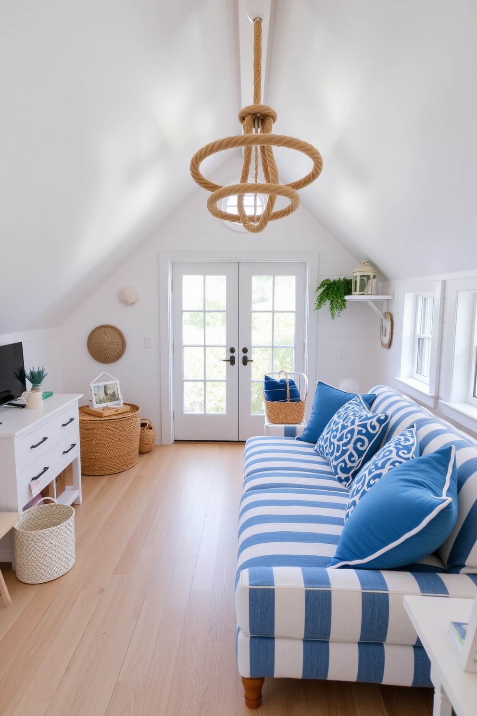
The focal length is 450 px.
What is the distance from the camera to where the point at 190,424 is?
14.9 feet

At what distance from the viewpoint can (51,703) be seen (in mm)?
1594

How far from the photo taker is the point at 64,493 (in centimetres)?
312

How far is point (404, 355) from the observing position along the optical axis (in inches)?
137

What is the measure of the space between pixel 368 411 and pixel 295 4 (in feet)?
6.50

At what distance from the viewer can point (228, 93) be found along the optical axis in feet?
9.30

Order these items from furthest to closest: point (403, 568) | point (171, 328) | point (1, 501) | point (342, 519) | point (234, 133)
point (171, 328) > point (234, 133) > point (1, 501) > point (342, 519) > point (403, 568)

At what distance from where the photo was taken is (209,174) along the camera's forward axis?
4.06m

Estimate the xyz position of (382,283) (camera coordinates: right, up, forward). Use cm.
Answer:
(126, 65, 397)

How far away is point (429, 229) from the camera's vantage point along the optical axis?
2.38 meters

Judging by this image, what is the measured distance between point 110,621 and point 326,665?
1.04m

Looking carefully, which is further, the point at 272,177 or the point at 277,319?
the point at 277,319

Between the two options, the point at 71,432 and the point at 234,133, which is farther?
the point at 234,133

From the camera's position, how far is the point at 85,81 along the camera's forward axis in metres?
1.71

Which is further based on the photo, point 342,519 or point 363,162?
point 363,162

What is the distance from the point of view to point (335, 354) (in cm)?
430

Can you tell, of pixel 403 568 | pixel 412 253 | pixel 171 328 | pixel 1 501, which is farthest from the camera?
pixel 171 328

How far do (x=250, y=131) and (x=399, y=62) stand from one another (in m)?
0.63

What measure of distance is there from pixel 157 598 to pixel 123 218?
7.81ft

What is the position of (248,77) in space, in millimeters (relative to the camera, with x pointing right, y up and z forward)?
(61, 1656, 2658)

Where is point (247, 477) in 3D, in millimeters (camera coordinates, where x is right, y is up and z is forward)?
(51, -676, 2557)

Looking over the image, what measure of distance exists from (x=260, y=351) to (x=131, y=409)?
1351mm

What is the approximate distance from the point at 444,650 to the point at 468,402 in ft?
5.97
